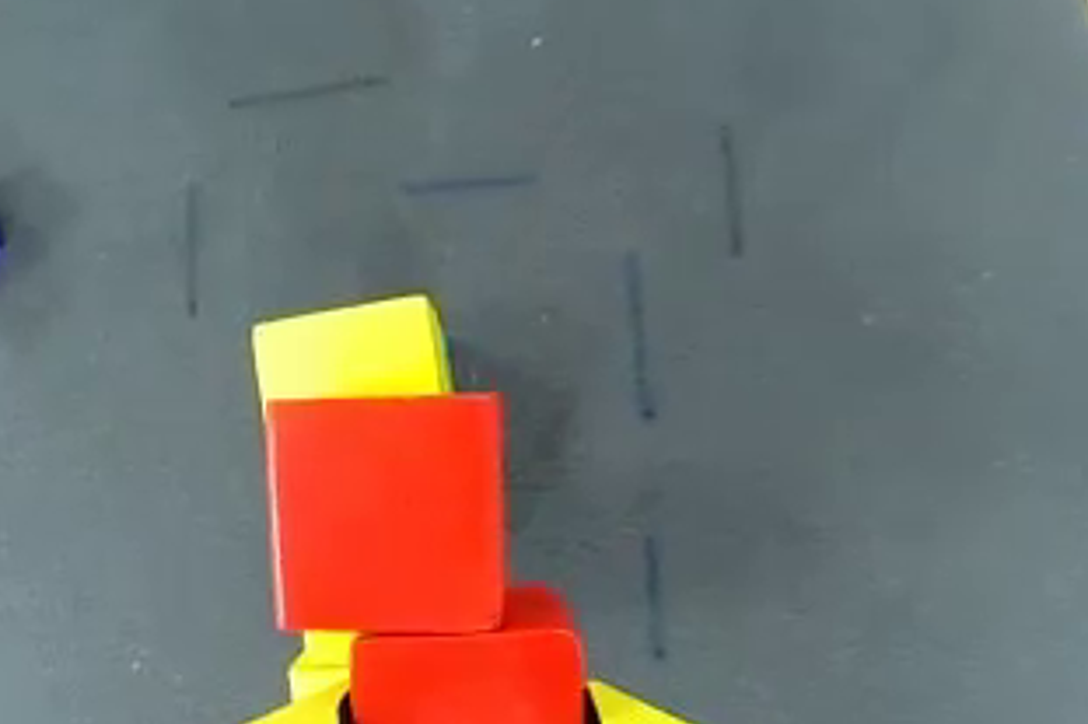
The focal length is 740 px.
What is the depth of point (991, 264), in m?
0.199
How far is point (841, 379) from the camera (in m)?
0.202
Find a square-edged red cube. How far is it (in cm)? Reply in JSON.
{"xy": [386, 491], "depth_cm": 9.0}
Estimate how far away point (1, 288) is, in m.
0.211
